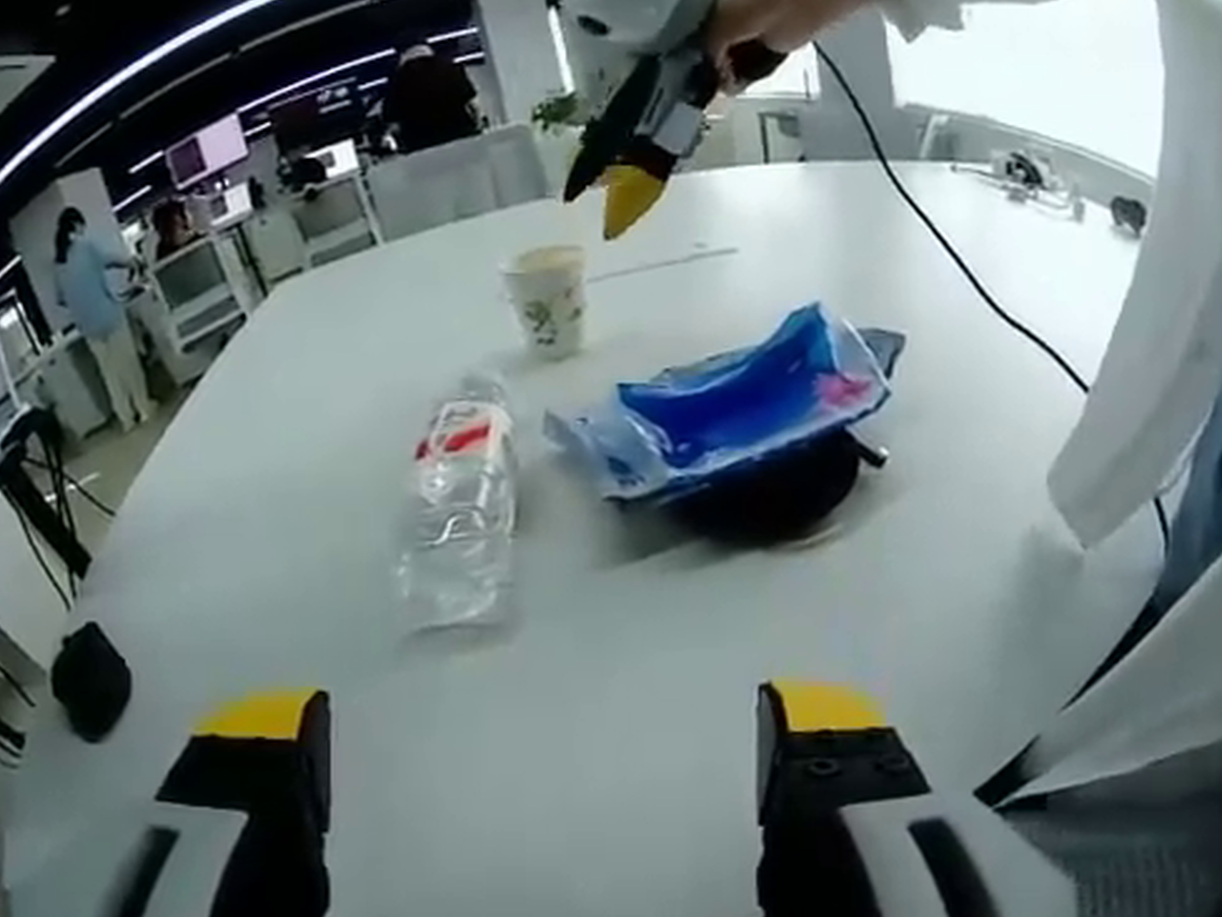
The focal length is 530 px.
Q: Where the bottle is the reference, is the monitor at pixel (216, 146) right or left of it in the photo?
[a] right
[b] left
A: b
Q: From the camera's viewpoint, does the bottle sit closer or farther than the cup?
[a] closer
[b] farther
A: a
Q: Which way does the blue tissue pack have to go in the picture to reach the cup? Up or down?
[a] down
[b] up
A: b
Q: Is the gripper opening of 3.9 cm wide enough to fit around the cup?
[a] No
[b] Yes
A: a
Q: Pick right or left: where is the bottle relative to the blue tissue pack in the photo?
[a] right
[b] left
A: b
Q: Starting from the monitor, which way in the image do you go to reach the cup: up or down?
[a] down
[b] up
A: a
